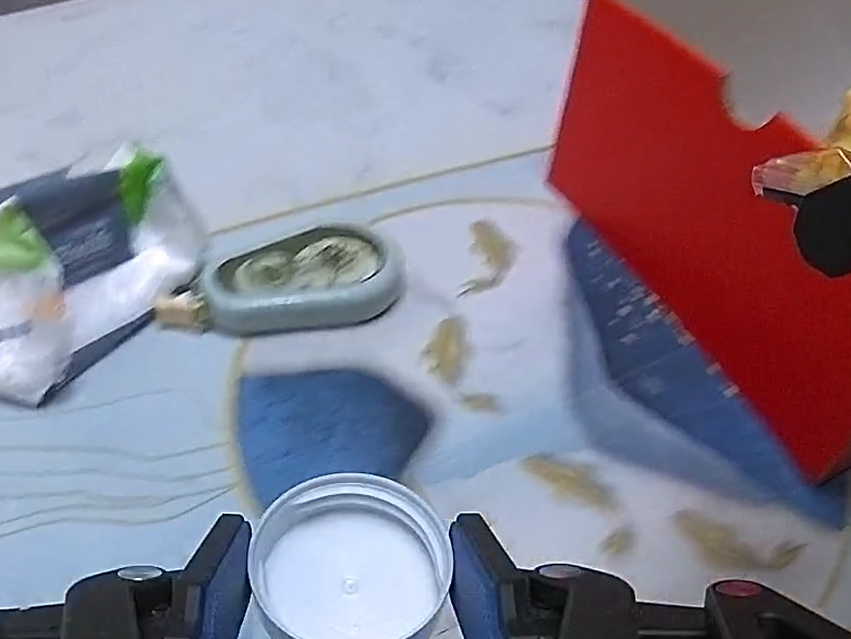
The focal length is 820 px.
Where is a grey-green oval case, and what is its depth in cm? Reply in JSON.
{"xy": [308, 278], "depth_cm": 31.8}
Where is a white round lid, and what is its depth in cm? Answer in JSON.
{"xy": [351, 588], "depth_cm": 15.0}
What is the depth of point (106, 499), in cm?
25.8
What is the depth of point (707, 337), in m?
0.32
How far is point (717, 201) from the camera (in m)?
0.29
